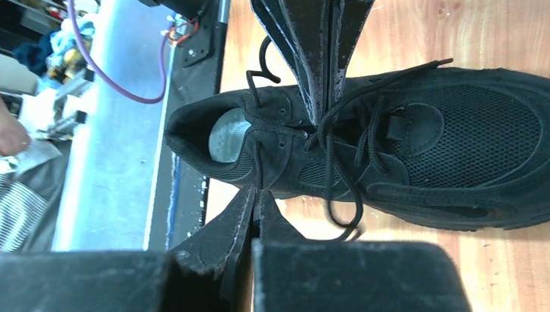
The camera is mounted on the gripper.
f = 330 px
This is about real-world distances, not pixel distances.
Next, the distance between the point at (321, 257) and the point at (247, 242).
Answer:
Approx. 56mm
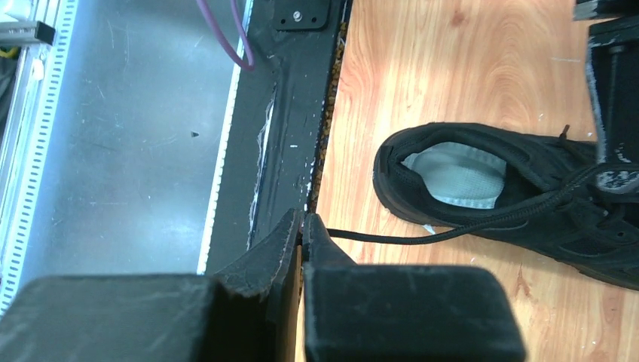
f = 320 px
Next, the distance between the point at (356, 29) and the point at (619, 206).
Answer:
Approx. 287mm
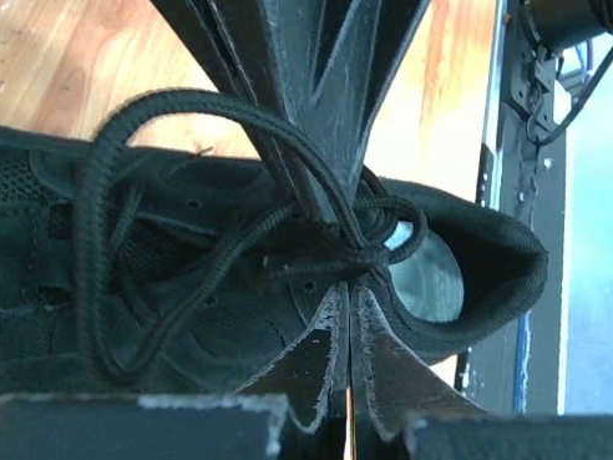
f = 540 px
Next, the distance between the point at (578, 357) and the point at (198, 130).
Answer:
Approx. 373mm
